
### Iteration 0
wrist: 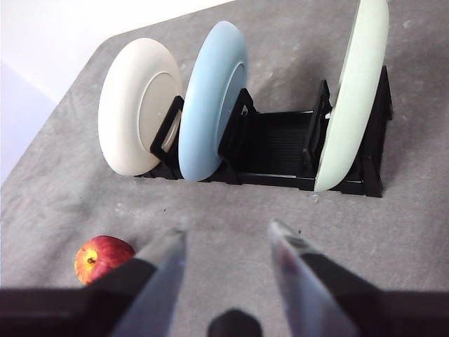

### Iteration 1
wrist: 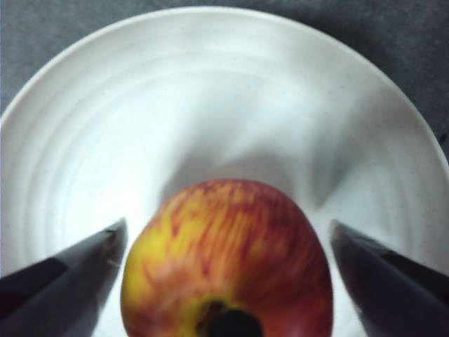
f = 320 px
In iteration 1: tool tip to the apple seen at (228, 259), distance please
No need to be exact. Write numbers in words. Five centimetres
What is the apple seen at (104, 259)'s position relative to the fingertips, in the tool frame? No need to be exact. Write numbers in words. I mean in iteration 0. Left: sixteen centimetres, down: nineteen centimetres and forward: twenty-two centimetres
